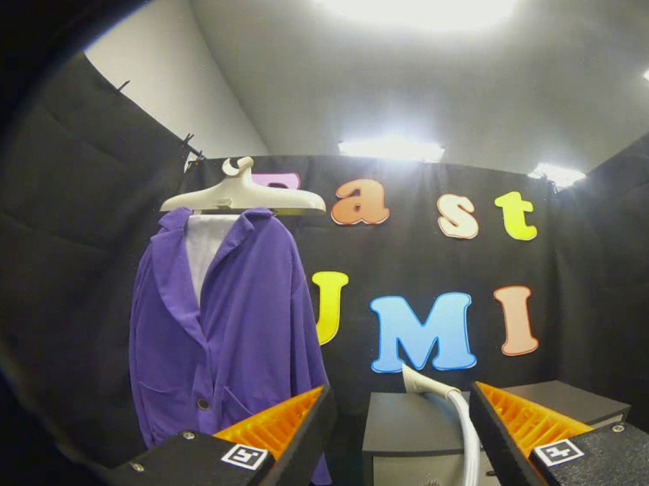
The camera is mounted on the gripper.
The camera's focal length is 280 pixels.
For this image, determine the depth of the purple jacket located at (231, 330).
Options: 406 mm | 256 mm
406 mm
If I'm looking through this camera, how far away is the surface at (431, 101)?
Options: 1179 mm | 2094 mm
2094 mm
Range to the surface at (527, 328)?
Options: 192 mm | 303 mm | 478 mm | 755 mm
755 mm
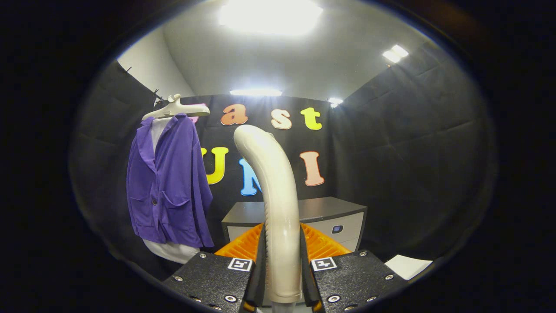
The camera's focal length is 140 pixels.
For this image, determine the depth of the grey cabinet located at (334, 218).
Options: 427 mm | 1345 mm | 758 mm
427 mm
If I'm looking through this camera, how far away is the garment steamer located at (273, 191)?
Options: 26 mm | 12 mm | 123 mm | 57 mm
123 mm
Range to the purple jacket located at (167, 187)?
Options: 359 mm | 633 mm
359 mm
